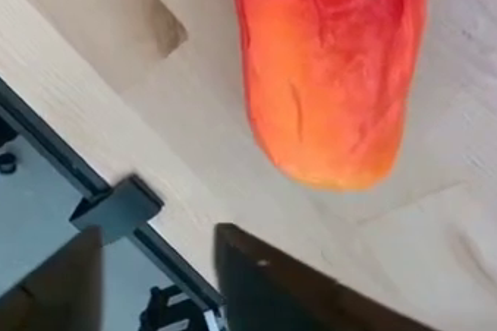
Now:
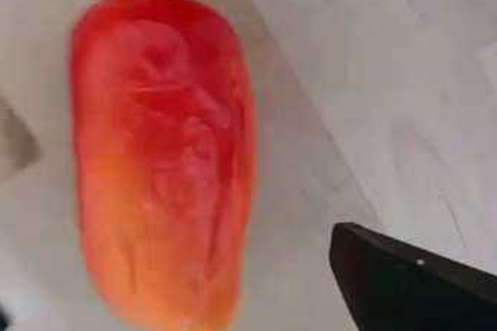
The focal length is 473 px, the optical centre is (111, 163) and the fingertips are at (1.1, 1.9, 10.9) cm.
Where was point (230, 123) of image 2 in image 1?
out of view
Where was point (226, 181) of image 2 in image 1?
[397, 19]
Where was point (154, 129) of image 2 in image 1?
out of view
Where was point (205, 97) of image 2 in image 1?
out of view
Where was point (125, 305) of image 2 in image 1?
[291, 154]
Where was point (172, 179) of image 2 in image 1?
[341, 21]
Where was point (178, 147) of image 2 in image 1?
out of view
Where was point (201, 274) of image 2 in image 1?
[369, 116]
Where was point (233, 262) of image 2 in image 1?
[401, 103]
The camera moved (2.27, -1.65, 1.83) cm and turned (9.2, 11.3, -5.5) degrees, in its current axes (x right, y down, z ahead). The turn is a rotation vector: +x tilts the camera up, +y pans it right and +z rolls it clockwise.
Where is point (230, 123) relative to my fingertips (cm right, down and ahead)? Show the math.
In image 1: out of view, so can't triangulate
Estimated depth ≈ 12.6 cm
Right of the camera = (x − centre x) × depth ÷ focal length = (230 − 111) × 12.6 ÷ 473 = 3.2 cm
Down from the camera = (y − centre y) × depth ÷ focal length = (123 − 163) × 12.6 ÷ 473 = -1.1 cm
From the fingertips = (right, down, depth) − fingertips = (3.2, -1.1, 12.6) − (1.1, 1.9, 10.9) = (2.1, -3.0, 1.7) cm
Between the fingers? no
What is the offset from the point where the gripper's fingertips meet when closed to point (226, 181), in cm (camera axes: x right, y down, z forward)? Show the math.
In image 1: (397, 19)
Lens distortion: small
Corrected for the turn = (397, 19) rotated by (-9.2, -11.3, 5.5) degrees = (283, 128)
Disparity in x = 283 − 226 = 57 px
Pixels from centre = 283 − 111 = 172 px
Depth = (focal length × move right − pixels from centre × move ahead) ÷ disparity = (473 × 2.27 − 172 × 1.83) ÷ 57 = (1073.71 − 314.76) ÷ 57 = 758.95 ÷ 57 = 13.3 cm
Right of the camera = (x − centre x) × depth ÷ focal length = (226 − 111) × 13.3 ÷ 473 = 3.2 cm
Down from the camera = (y − centre y) × depth ÷ focal length = (181 − 163) × 13.3 ÷ 473 = 0.5 cm
From the fingertips = (right, down, depth) − fingertips = (3.2, 0.5, 13.3) − (1.1, 1.9, 10.9) = (2.1, -1.4, 2.4) cm
Between the fingers? no
